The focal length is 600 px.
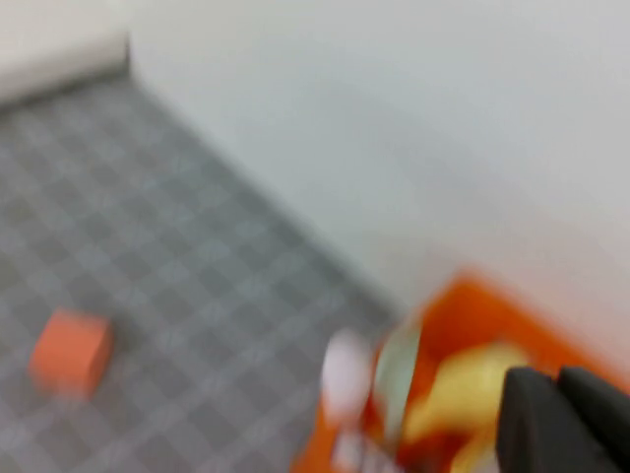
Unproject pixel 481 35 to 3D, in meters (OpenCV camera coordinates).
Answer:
(0.085, -0.108, 0.304)

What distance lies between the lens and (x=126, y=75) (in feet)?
1.91

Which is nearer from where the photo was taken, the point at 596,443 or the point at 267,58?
the point at 596,443

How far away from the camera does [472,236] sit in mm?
386

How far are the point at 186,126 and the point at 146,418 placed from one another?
0.28m

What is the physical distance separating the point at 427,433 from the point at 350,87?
0.22 meters

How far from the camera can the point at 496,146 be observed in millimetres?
334

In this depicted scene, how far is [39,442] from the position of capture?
367 mm

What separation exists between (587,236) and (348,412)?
6.45 inches

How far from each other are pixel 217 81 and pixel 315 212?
0.13 m

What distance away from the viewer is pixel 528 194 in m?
0.34

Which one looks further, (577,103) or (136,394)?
(136,394)

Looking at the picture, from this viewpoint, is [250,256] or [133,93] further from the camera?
[133,93]

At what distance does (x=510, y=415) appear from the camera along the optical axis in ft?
0.36

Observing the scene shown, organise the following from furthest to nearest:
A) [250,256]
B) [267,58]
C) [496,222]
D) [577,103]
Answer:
[250,256] > [267,58] > [496,222] > [577,103]

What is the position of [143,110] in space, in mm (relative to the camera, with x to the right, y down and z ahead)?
(-158, -130, 560)

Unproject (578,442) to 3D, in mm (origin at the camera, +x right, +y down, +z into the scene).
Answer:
(39, 28, 88)

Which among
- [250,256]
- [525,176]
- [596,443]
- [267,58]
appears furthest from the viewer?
[250,256]

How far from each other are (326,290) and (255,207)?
0.10 meters

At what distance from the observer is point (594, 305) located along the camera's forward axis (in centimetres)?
34.8

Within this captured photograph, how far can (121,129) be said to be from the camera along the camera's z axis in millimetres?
541

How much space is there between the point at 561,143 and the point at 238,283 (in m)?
0.25

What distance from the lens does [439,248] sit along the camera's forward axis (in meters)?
0.41
